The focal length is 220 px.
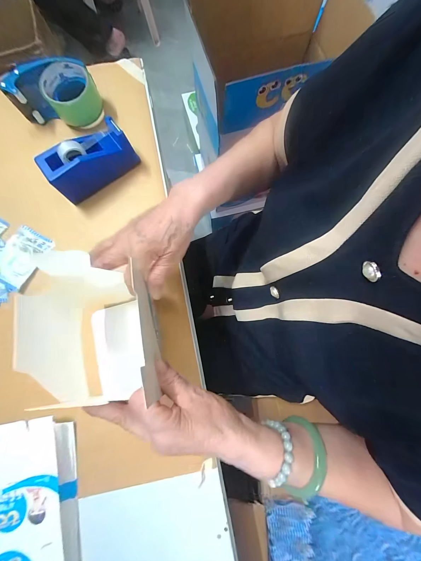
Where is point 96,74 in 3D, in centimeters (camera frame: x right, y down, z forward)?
(-24.3, -43.7, 46.6)

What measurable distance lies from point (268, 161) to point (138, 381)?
375 millimetres

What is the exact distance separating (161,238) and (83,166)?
0.236m

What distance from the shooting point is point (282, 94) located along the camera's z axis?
1.432 ft

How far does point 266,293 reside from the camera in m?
0.323

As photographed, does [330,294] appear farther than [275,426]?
No

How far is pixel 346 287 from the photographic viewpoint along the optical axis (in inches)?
7.87

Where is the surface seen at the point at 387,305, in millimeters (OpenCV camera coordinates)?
(140, 20, 174)

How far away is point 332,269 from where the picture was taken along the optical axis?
0.685ft

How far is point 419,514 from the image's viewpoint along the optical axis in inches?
8.19

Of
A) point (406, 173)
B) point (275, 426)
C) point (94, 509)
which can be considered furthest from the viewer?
point (94, 509)

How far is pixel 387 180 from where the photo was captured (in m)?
0.160

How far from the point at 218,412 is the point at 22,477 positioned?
0.314m

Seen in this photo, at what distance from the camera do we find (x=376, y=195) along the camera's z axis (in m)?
0.167

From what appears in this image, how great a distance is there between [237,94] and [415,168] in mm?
387

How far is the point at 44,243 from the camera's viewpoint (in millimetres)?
394

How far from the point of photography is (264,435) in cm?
22.5

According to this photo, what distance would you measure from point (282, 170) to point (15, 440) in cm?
54.9

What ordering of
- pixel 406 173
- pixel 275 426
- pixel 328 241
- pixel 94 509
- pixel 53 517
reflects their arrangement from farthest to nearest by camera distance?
pixel 94 509, pixel 53 517, pixel 275 426, pixel 328 241, pixel 406 173

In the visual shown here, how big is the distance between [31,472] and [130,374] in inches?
7.20

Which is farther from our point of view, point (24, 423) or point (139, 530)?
point (139, 530)

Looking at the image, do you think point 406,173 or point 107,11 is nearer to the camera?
point 406,173

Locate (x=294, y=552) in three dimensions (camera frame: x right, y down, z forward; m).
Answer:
(0.140, 0.454, 0.367)
